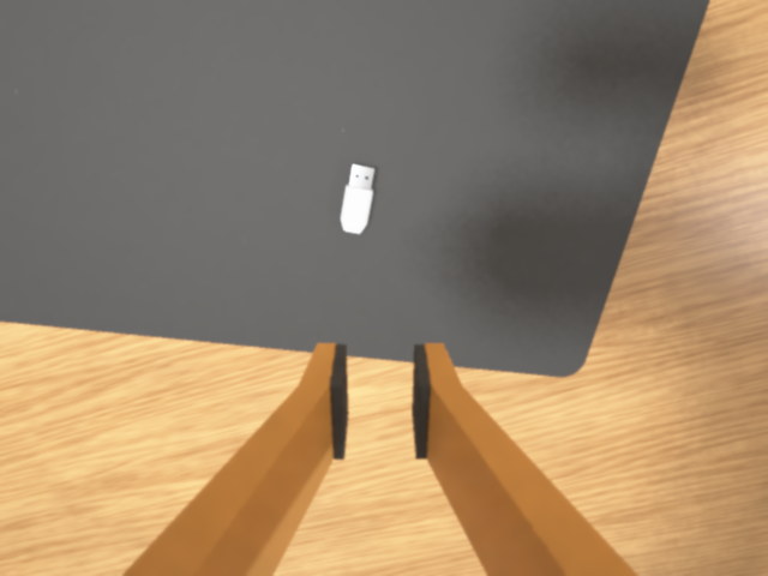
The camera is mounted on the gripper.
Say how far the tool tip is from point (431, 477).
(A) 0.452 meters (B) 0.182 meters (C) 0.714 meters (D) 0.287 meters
(D)
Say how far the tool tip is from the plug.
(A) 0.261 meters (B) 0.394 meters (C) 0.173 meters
(C)
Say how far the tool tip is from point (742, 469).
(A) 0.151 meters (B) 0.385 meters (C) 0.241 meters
(B)
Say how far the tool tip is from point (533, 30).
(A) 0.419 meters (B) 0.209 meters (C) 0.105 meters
(B)
